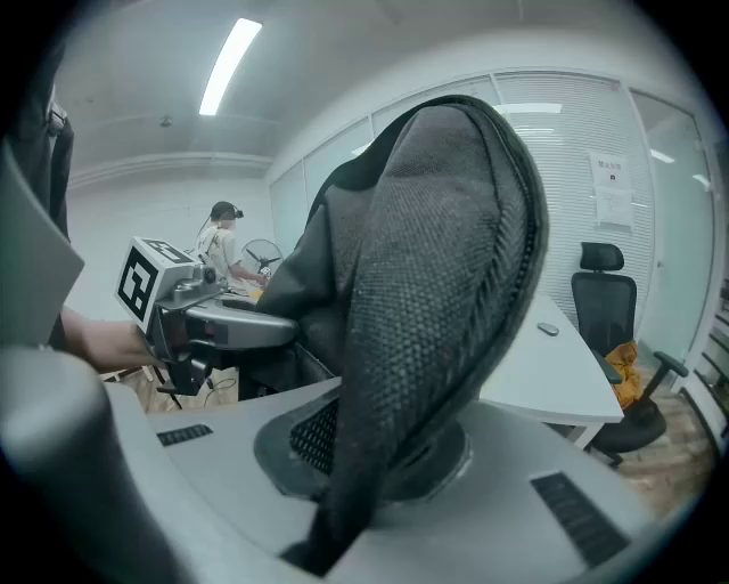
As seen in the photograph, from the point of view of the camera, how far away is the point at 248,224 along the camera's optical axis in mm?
2386

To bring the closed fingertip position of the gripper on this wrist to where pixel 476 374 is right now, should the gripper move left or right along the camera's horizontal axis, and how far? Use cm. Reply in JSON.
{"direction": "right", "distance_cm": 4.7}

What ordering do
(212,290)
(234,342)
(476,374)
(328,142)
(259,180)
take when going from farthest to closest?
(259,180) → (328,142) → (212,290) → (234,342) → (476,374)

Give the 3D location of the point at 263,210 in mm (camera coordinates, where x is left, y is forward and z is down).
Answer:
(1735, 2525, -1355)

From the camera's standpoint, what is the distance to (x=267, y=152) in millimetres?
2276

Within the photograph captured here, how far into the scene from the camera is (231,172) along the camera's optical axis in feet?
6.82

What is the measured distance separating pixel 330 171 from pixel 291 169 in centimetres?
88.5

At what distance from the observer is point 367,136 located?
1.29 metres

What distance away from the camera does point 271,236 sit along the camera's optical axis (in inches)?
104.71

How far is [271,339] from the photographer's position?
14.2 cm

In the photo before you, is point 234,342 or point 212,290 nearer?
point 234,342

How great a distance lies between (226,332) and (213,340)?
0.049 feet

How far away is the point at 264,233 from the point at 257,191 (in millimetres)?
767

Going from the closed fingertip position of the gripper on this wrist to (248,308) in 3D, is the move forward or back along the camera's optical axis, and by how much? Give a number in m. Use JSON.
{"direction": "forward", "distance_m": 0.077}

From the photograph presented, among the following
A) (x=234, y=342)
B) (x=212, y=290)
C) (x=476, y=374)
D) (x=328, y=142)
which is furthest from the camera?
(x=328, y=142)

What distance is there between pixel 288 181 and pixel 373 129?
1475 mm

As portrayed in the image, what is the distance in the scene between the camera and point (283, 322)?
147 millimetres

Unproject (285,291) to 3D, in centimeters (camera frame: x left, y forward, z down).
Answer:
(7.8, 15.8, 0.1)

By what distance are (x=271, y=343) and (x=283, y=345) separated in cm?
1.7

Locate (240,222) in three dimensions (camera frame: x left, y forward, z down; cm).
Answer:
(199.7, 230.0, -107.5)

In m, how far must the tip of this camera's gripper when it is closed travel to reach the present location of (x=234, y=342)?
0.11

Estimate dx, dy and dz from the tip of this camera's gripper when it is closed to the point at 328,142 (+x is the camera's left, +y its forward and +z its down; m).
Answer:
(0.408, 1.447, -1.710)

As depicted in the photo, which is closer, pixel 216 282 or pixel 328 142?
pixel 216 282

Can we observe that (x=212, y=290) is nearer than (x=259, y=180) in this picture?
Yes

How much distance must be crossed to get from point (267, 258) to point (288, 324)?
109.03 inches

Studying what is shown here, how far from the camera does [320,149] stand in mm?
1647

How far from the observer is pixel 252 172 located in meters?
2.30
